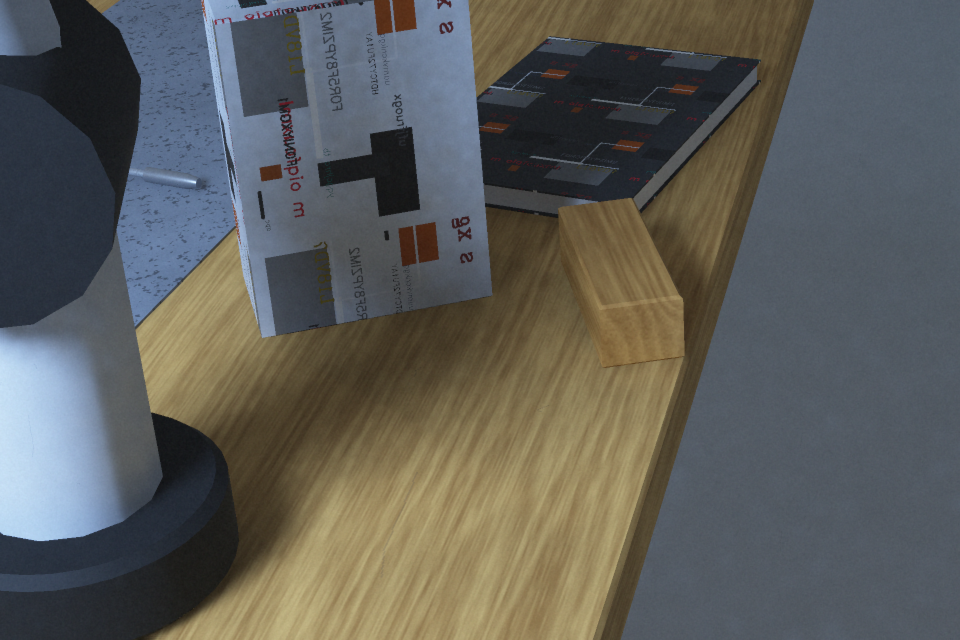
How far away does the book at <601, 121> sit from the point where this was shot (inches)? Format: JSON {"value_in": 38.7}
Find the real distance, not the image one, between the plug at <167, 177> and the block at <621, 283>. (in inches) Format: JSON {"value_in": 11.4}
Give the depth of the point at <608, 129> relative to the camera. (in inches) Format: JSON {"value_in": 38.3}
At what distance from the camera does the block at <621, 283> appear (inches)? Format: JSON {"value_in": 31.3}
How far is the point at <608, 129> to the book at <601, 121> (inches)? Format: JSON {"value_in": 0.4}
